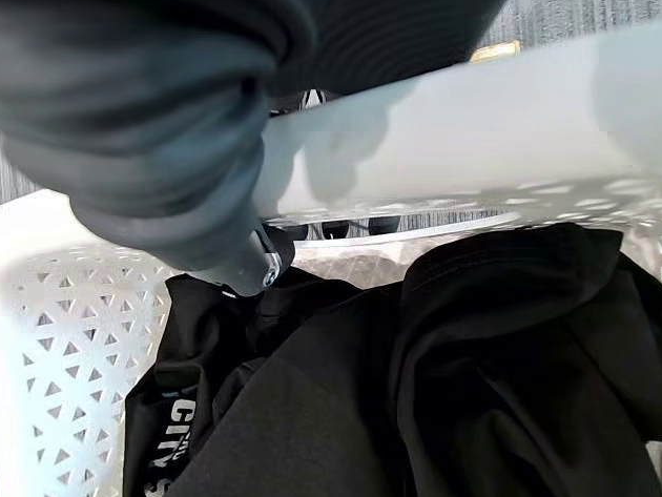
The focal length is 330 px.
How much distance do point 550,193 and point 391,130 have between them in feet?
0.138

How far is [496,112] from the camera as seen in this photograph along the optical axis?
2.28 inches

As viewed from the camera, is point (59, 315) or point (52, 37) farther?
point (59, 315)

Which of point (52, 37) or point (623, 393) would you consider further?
point (623, 393)

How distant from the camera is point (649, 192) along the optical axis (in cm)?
7.1

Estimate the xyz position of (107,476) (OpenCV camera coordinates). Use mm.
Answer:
(-140, 143, 194)

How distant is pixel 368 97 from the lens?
0.063 meters

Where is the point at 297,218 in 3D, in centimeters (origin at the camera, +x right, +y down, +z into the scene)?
(-0.8, -0.7, 7.9)

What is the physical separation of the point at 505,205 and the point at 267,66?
62 mm

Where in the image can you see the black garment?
(467, 365)

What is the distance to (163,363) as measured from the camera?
0.157 meters

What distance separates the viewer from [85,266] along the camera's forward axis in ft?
0.508

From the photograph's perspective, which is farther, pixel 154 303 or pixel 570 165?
pixel 154 303

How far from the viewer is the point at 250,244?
0.077 meters

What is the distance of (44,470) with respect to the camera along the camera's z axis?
6.61 inches

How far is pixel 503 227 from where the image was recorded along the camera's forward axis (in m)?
0.112

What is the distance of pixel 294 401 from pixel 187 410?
111mm
